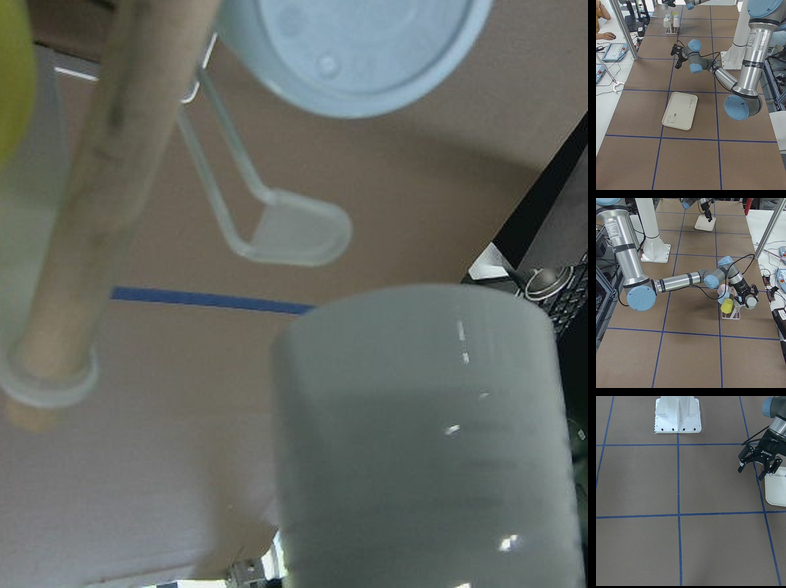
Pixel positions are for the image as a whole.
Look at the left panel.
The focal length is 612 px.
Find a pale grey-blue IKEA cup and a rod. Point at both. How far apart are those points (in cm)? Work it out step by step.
Pale grey-blue IKEA cup: pixel (428, 444), depth ≈ 11.7 cm
Rod: pixel (111, 178), depth ≈ 10.4 cm
Difference in the image plane ≈ 7.3 cm
Depth difference = 11.7 − 10.4 = 1.3 cm
Total distance = √(difference in the image plane² + depth difference²) = √(7.3² + 1.3²) = 7.4 cm
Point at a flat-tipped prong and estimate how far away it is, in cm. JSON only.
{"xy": [289, 233], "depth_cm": 15.0}
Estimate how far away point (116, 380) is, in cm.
39.7
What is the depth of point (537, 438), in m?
0.127
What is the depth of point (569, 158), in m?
0.498
